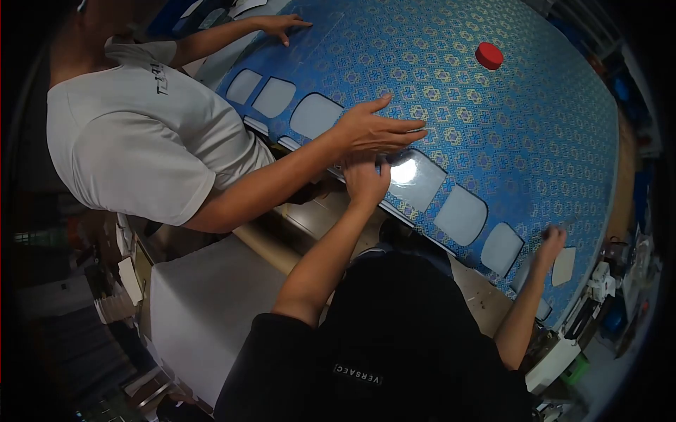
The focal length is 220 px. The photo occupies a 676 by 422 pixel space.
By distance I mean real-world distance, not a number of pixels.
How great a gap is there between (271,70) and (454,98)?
0.55 meters

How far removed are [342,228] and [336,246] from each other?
0.05m

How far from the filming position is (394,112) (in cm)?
49.3

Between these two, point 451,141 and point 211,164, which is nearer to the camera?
point 211,164

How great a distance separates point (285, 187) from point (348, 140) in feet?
0.44

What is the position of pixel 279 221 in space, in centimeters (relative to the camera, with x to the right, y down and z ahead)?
(-42.4, 9.9, 152.1)

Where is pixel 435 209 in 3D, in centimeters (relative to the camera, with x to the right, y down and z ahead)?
(23.3, 0.4, 48.2)

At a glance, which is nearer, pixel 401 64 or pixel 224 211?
pixel 224 211

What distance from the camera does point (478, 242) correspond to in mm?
458

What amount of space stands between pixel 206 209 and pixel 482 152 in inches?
24.06

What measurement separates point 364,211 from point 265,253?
1157 mm

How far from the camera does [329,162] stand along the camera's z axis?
1.228 feet

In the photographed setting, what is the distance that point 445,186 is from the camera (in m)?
0.48

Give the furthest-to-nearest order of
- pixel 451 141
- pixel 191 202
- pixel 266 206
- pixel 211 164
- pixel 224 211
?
pixel 451 141
pixel 211 164
pixel 266 206
pixel 224 211
pixel 191 202

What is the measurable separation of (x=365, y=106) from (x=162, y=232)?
6.296 ft

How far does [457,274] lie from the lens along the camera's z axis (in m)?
1.30

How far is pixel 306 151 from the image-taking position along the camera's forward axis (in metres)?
0.35

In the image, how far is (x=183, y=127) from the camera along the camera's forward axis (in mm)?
293

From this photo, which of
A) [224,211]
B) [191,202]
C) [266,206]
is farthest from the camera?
[266,206]

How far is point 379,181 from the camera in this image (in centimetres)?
46.6

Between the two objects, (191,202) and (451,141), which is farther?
(451,141)

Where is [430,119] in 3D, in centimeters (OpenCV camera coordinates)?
(23.0, -22.2, 47.3)

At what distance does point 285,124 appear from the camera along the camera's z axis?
0.55m
